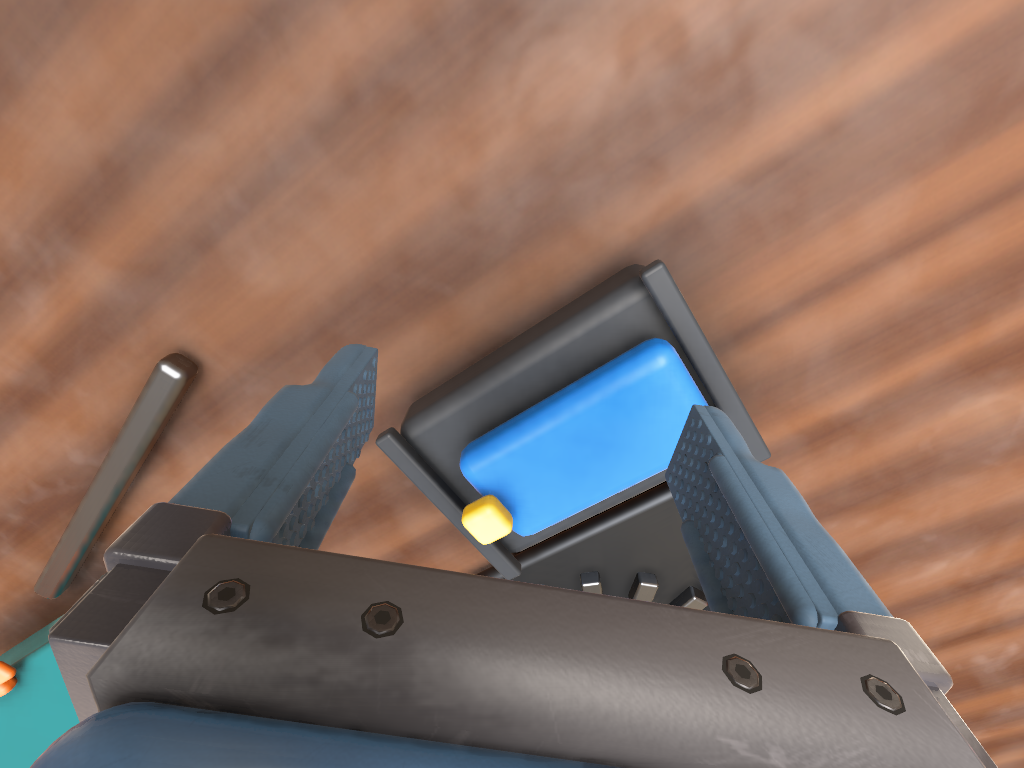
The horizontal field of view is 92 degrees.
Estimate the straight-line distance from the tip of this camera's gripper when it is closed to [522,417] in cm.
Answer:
5.8

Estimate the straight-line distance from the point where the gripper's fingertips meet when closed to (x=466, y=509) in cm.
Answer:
8.2

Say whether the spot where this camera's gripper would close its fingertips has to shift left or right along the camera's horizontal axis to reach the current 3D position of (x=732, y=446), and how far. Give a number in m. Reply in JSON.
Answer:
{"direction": "right", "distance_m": 0.052}

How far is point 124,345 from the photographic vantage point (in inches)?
9.95

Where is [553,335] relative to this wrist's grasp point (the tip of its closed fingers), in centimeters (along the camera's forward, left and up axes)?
(5.8, -1.2, 3.1)

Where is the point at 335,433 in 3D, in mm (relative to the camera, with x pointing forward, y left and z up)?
(107, 38, -11)

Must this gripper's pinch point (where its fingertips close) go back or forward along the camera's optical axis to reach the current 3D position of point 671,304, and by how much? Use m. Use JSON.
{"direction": "forward", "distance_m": 0.039}

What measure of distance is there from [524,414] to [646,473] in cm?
5.8

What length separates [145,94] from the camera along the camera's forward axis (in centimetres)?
20.1

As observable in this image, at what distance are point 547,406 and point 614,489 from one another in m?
0.049

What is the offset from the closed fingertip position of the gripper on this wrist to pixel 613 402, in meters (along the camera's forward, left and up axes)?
(0.043, -0.035, 0.002)

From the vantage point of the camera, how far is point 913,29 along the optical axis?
182 mm

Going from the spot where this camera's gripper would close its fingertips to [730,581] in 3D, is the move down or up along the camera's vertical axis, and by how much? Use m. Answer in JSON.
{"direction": "down", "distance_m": 0.035}

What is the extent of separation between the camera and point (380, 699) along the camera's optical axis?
4.9 centimetres

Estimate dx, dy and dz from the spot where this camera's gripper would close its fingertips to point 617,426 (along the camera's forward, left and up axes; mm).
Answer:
(48, -38, -8)

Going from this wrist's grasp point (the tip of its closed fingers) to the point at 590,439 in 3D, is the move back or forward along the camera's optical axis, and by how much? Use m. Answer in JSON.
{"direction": "forward", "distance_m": 0.051}

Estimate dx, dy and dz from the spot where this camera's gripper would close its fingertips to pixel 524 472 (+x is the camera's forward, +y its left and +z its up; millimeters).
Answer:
(60, 0, -29)

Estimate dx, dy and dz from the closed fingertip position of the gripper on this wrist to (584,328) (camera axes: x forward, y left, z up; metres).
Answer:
(0.054, -0.025, 0.033)

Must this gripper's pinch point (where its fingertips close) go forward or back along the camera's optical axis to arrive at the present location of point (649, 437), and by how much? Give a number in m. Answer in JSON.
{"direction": "forward", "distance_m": 0.050}

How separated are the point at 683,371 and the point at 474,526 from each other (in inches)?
4.26
